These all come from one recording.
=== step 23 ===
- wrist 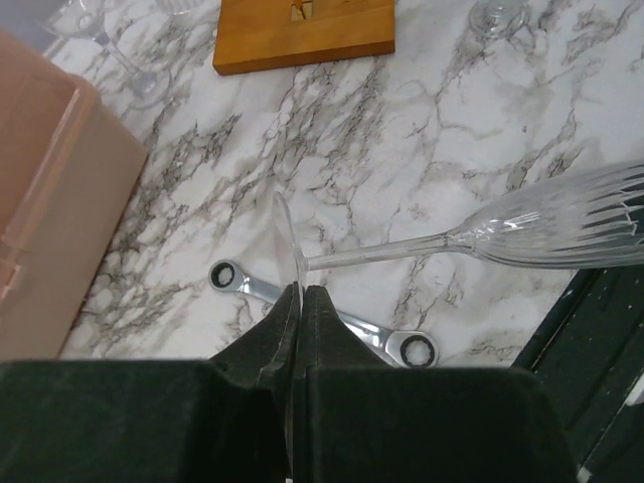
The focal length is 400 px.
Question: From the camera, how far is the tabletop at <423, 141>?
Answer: approximately 0.394 metres

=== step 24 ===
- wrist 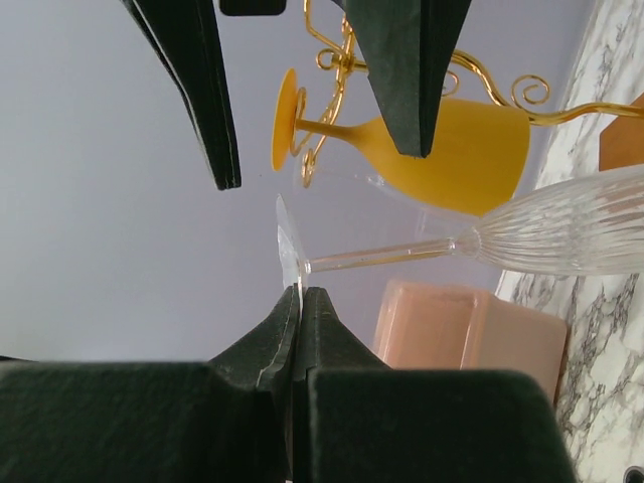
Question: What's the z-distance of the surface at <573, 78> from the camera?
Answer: approximately 0.619 metres

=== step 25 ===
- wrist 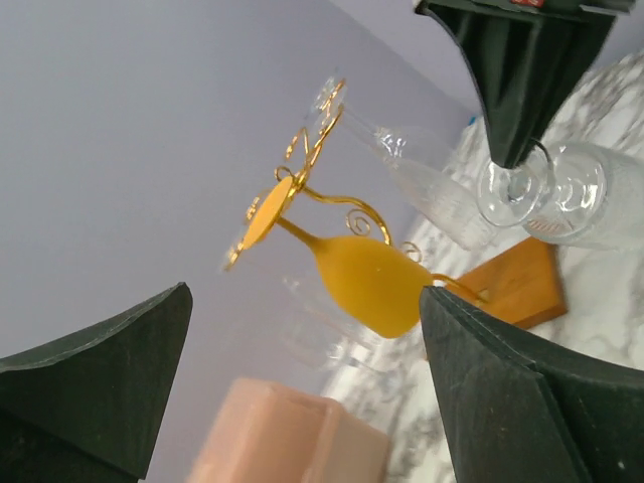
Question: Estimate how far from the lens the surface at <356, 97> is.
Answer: approximately 0.840 metres

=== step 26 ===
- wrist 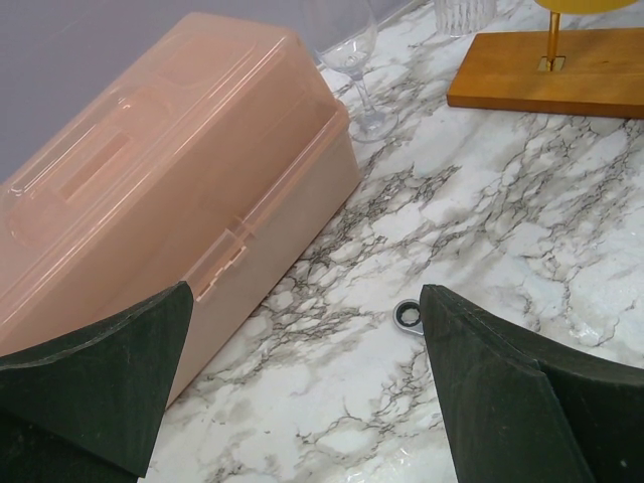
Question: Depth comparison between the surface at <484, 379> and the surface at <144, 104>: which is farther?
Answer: the surface at <144, 104>

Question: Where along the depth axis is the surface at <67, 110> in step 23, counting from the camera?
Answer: approximately 0.350 metres

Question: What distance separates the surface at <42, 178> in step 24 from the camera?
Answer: approximately 0.778 metres

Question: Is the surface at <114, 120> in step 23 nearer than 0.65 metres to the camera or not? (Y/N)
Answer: Y

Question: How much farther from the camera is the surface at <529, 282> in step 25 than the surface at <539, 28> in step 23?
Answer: 0.072 metres

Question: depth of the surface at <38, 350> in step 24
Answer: approximately 0.915 metres

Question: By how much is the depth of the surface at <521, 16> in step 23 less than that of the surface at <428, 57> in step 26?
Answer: 0.170 metres

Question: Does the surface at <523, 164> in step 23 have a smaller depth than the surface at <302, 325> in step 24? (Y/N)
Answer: N

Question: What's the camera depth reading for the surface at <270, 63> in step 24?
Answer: approximately 0.687 metres

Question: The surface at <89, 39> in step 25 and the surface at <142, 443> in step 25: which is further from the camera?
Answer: the surface at <89, 39> in step 25

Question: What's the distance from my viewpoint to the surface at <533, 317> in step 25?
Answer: approximately 0.448 metres

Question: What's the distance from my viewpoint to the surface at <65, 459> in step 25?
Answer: approximately 0.076 metres

